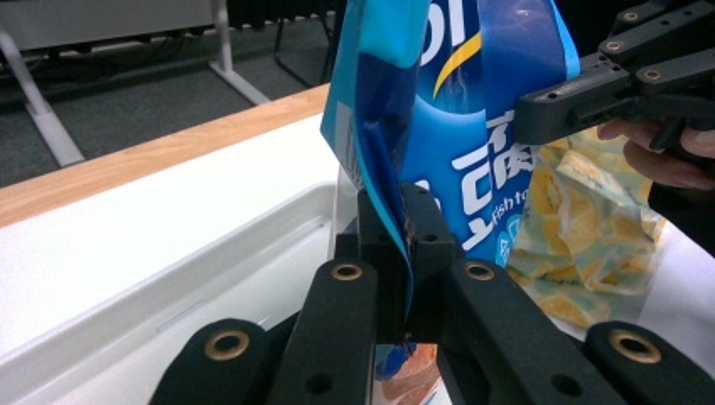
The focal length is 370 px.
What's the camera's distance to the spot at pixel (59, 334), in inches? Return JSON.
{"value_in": 8.0}
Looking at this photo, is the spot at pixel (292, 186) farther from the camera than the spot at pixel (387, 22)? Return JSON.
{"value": true}
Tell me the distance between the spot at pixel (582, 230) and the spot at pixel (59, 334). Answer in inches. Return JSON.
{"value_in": 12.7}
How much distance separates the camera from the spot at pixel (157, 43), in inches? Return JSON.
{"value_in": 74.9}
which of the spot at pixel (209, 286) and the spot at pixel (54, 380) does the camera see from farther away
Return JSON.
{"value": "spot at pixel (209, 286)"}
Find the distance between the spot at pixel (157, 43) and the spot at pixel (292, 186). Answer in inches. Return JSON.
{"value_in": 78.5}
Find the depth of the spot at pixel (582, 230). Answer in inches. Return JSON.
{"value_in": 9.5}
